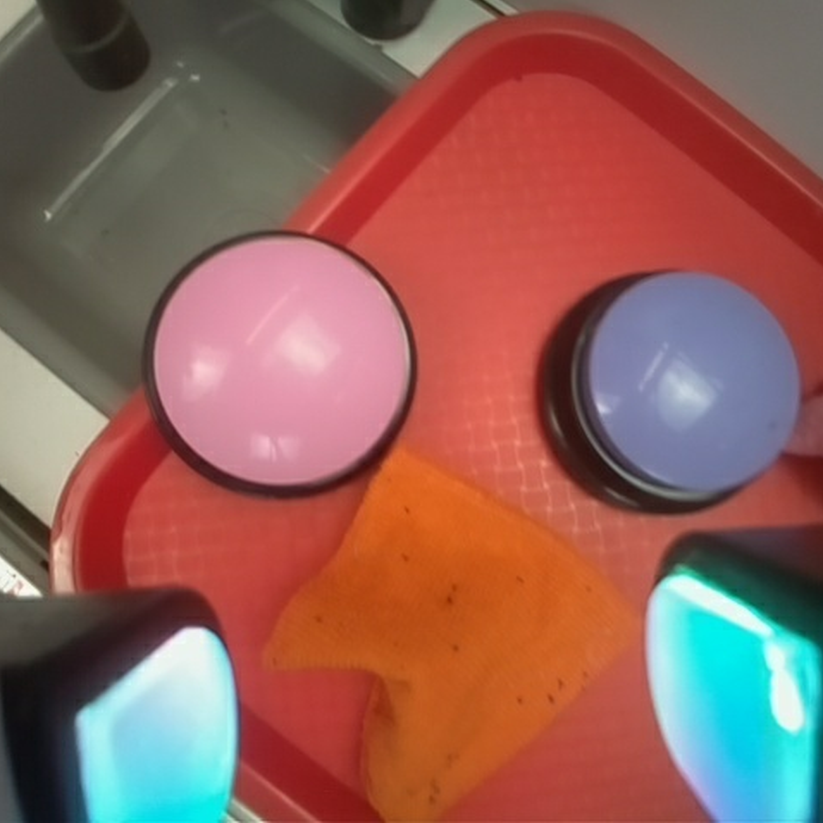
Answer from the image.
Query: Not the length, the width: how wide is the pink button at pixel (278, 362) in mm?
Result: 78 mm
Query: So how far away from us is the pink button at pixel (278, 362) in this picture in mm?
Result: 162 mm
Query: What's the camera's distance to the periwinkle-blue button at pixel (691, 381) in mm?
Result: 175 mm
